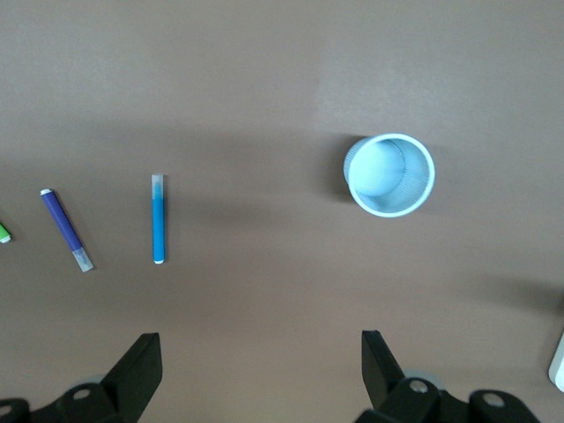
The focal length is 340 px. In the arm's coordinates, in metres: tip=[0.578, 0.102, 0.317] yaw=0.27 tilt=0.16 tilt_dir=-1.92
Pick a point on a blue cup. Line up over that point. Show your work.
Blue cup: at (389, 167)
Where the gripper would land: (295, 200)
Error right in the picture ≈ 0.123 m
Error up in the picture ≈ 0.045 m
Picture right, in the arm's axes = (cos(yaw), sin(yaw)) = (cos(0.27), sin(0.27)) = (0.964, 0.267)
Picture up, in the arm's axes = (-sin(yaw), cos(yaw)) = (-0.267, 0.964)
Move = error right * picture right + error up * picture up = 0.123 * (0.964, 0.267) + 0.045 * (-0.267, 0.964) = (0.107, 0.076) m
Target = tip + move = (0.578, 0.102) + (0.107, 0.076) = (0.685, 0.178) m
Length of the move = sqrt(0.107^2 + 0.076^2) = 0.131 m
Lined up before the move (within 0.02 m)? 0.131 >= 0.02, so no
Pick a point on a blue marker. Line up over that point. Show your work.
Blue marker: at (157, 180)
Where the gripper would land: (295, 200)
Error right in the picture ≈ -0.192 m
Error up in the picture ≈ 0.028 m
Picture right, in the arm's axes = (cos(yaw), sin(yaw)) = (cos(0.27), sin(0.27)) = (0.964, 0.267)
Picture up, in the arm's axes = (-sin(yaw), cos(yaw)) = (-0.267, 0.964)
Move = error right * picture right + error up * picture up = -0.192 * (0.964, 0.267) + 0.028 * (-0.267, 0.964) = (-0.193, -0.024) m
Target = tip + move = (0.578, 0.102) + (-0.193, -0.024) = (0.385, 0.078) m
Length of the move = sqrt((-0.193)^2 + (-0.024)^2) = 0.194 m
Lined up before the move (within 0.02 m)? 0.194 >= 0.02, so no
